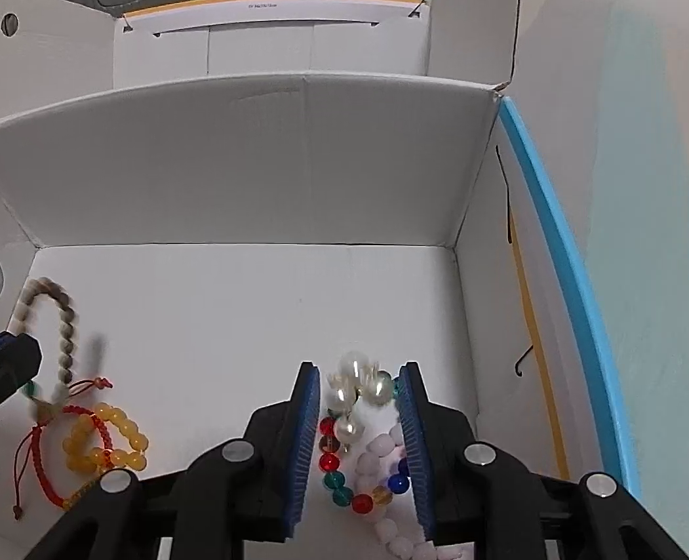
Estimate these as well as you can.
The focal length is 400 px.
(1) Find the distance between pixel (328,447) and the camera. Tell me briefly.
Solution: Looks like 186 mm.
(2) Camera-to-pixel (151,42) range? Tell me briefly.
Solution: About 345 mm from the camera.
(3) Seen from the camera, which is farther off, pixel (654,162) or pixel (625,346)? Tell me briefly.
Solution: Looks like pixel (654,162).
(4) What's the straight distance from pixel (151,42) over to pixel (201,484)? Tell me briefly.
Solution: That's roughly 445 mm.
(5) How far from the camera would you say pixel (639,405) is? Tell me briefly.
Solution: The depth is 193 mm.
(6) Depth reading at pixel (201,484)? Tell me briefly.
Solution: The depth is 65 mm.
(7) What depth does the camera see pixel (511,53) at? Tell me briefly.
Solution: Depth: 158 mm.
